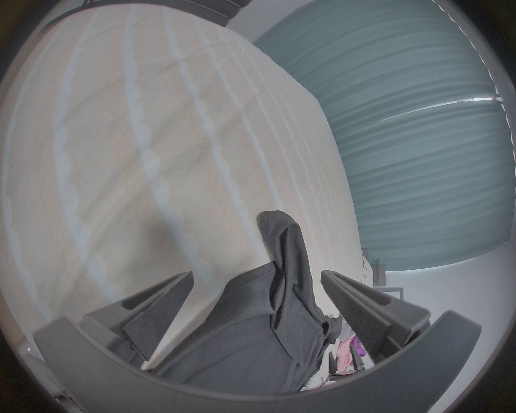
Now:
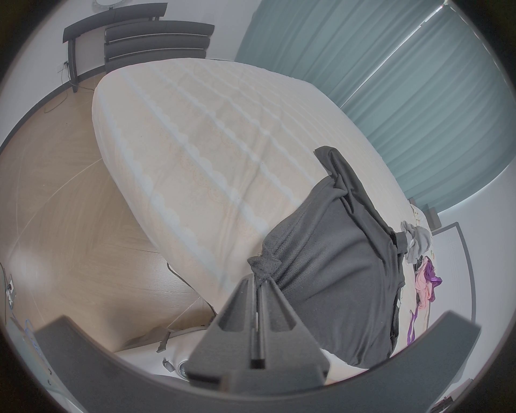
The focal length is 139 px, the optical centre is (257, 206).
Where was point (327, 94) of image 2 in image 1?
[328, 118]
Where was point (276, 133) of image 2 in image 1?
[180, 169]
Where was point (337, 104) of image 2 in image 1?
[333, 132]
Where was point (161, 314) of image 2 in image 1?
out of view
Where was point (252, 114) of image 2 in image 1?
[153, 113]
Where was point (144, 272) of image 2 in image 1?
out of view
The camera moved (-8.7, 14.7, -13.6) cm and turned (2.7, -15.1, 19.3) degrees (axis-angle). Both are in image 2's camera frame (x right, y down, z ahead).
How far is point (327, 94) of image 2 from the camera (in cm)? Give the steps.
Same point in image 1: (328, 118)
Lens distortion: too large to triangulate
Estimated depth: about 114.4 cm
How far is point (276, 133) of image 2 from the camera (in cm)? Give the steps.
Same point in image 1: (180, 169)
Lens distortion: too large to triangulate
Estimated depth: about 27.5 cm
